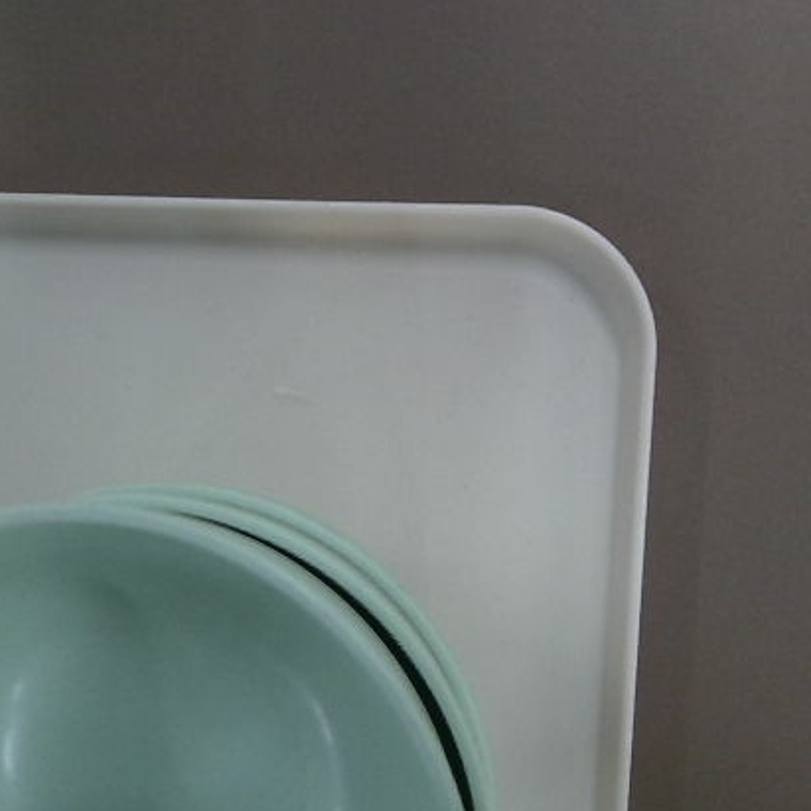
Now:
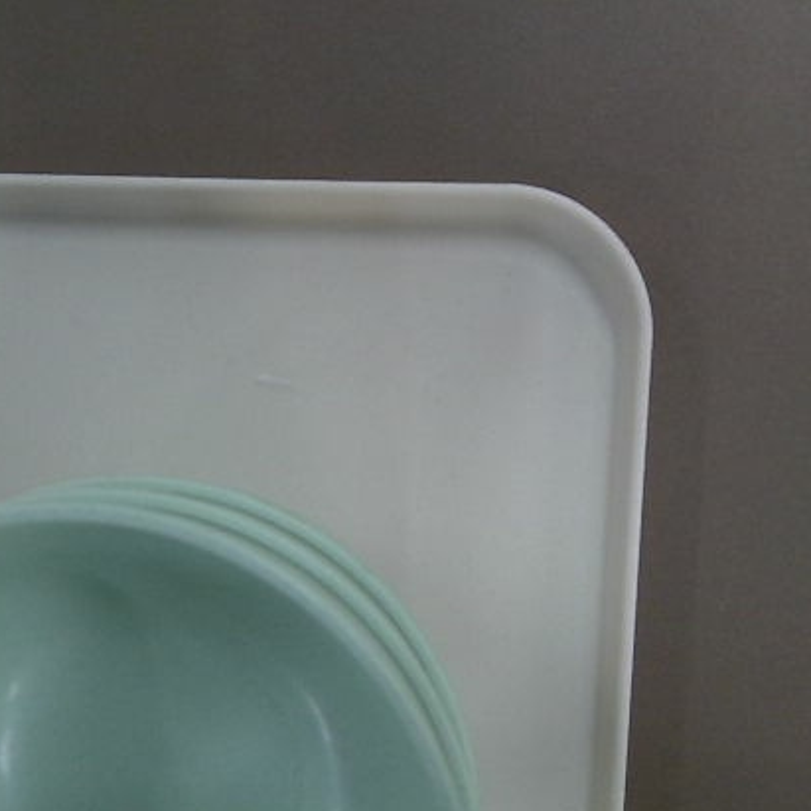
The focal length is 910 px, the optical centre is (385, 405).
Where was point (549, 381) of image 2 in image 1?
[556, 395]
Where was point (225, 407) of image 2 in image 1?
[243, 418]
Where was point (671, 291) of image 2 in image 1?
[675, 308]
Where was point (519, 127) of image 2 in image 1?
[528, 149]
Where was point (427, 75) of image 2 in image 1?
[439, 100]
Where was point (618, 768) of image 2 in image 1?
[622, 770]
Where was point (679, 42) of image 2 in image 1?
[683, 68]
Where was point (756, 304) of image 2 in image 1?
[757, 321]
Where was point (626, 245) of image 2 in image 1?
[631, 264]
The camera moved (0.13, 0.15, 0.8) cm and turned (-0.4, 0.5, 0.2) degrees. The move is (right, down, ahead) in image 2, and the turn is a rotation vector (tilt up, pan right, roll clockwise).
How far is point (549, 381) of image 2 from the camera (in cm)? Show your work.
In image 1: (556, 395)
Lens distortion: small
With the camera's turn undone = (556, 395) rotated by (0.4, -0.5, -0.2) degrees = (548, 388)
Shift in y = 388 - 381 = 7 px, too small to triangulate
Depth by eye: about 22.4 cm
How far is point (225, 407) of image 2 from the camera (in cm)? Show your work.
In image 1: (243, 418)
Lens distortion: small
With the camera's turn undone = (243, 418) rotated by (0.4, -0.5, -0.2) degrees = (235, 412)
Shift in x = 235 - 225 = 10 px
Pixels from centre = 235 - 385 = -150 px
Depth = (focal length * move right - pixels from centre * move ahead) / shift = (910 * 0.13 - (-150) * 0.8) / 10 = (118.3 - (-120)) / 10 = 238.3 / 10 = 23.8 cm
